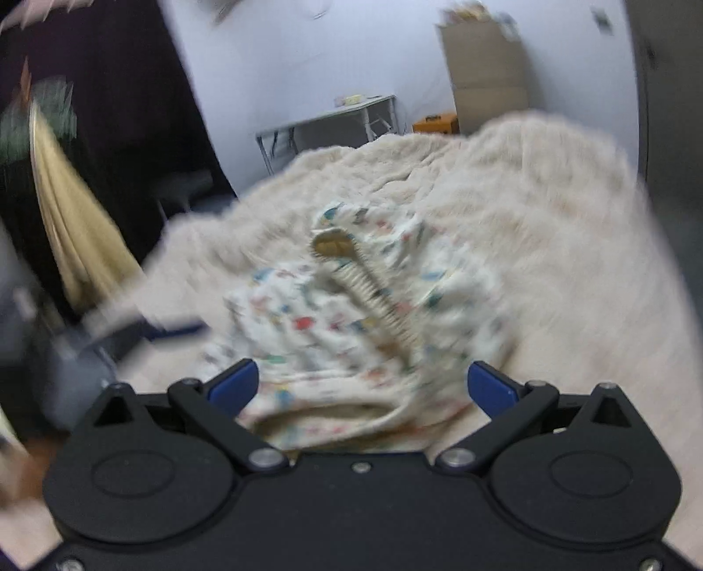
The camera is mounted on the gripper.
Measured in 3D, the distance from the blanket near (527,229) to the spot at (549,84) is 1.653 m.
Measured in 3D, the distance from the spot at (286,205) to the spot at (198,40) is 2.277 m.
Measured in 3D, the distance from the spot at (599,247) to the spot at (280,98) is 2.630 m.
Measured in 3D, the distance from the spot at (342,194) to the spot at (295,135) is 1.759 m.
The depth of the blanket near (527,229) is 0.399 m.
Behind the spot at (342,194), at a greater camera distance, sits the spot at (198,40), by 0.846 m.
